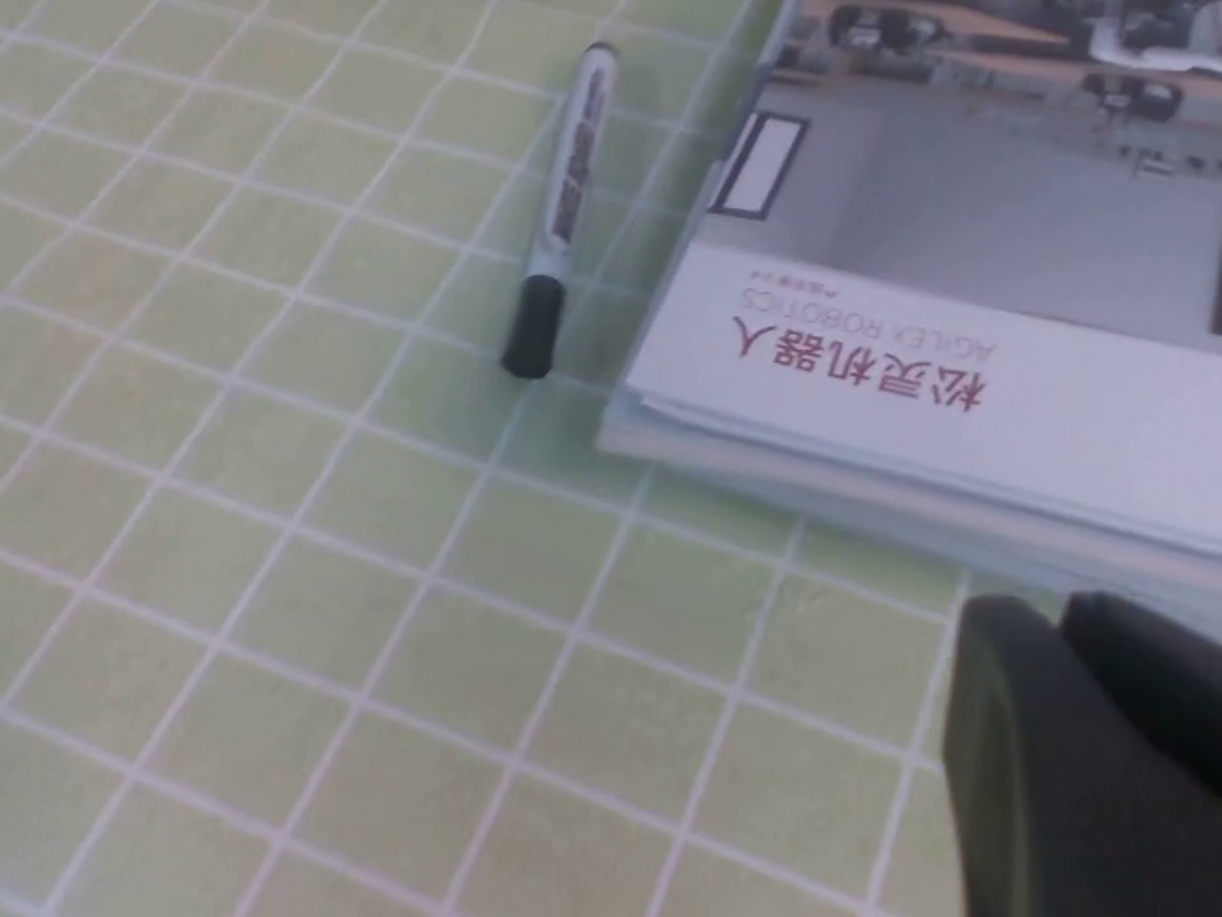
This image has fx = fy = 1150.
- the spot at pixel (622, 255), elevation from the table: 0.0 cm
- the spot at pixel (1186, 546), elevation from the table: 5.4 cm
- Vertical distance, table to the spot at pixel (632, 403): 4.7 cm
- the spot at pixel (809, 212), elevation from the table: 5.8 cm
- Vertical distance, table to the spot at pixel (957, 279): 5.8 cm
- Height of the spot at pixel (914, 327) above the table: 5.8 cm
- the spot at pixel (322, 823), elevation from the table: 0.0 cm
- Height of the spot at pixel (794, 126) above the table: 5.8 cm
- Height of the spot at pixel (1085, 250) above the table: 5.8 cm
